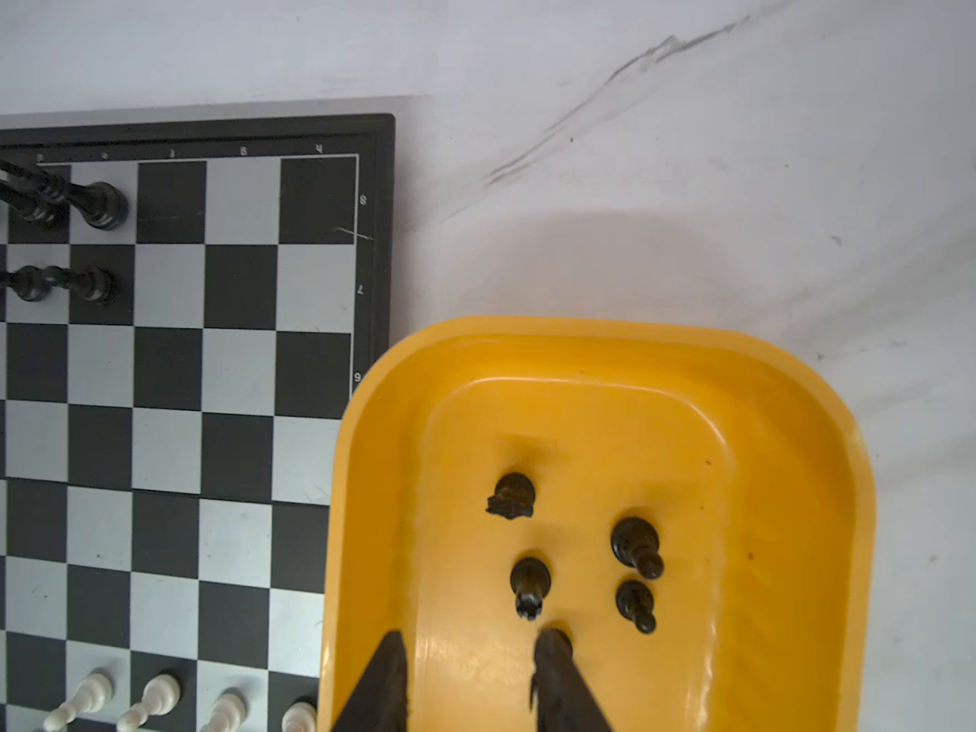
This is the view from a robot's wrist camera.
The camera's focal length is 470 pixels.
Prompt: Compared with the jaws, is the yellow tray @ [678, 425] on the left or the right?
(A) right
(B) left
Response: (A) right

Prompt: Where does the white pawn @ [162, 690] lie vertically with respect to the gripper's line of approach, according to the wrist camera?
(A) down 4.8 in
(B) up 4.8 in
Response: (A) down 4.8 in

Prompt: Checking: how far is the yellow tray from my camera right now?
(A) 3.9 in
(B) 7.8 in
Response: (B) 7.8 in

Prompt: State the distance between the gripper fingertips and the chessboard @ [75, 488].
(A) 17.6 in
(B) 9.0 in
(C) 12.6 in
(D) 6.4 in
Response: (B) 9.0 in

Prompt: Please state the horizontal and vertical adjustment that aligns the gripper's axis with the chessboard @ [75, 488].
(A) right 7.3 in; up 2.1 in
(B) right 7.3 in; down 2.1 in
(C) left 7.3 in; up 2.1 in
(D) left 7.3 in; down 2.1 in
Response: (D) left 7.3 in; down 2.1 in

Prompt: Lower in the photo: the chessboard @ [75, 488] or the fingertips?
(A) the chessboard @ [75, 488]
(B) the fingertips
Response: (B) the fingertips

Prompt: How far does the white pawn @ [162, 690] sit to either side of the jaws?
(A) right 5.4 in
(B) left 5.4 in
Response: (B) left 5.4 in

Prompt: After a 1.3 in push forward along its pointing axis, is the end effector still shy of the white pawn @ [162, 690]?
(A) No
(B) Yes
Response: (B) Yes

